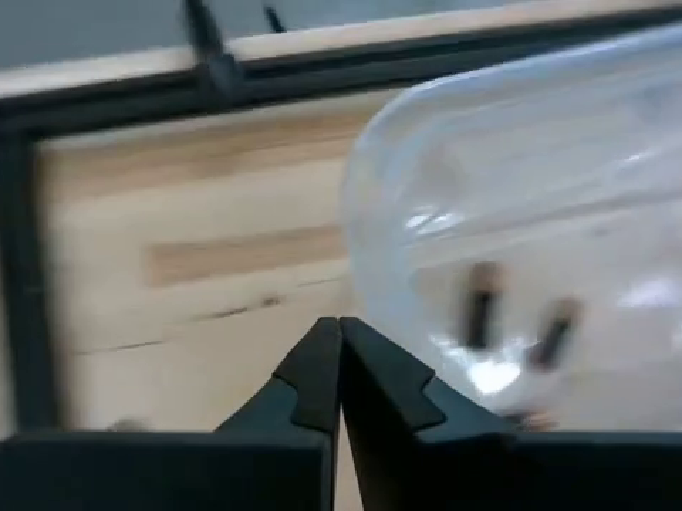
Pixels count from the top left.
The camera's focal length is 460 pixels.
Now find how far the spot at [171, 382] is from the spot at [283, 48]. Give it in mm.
Roughly 201 mm.
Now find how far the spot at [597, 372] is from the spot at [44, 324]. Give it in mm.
Roughly 310 mm.
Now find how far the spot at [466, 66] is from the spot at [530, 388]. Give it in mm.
Roughly 191 mm.
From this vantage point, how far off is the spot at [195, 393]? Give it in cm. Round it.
I'd say 24 cm.
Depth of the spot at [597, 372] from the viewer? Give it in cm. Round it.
27 cm.
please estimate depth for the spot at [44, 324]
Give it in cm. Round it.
About 24 cm.
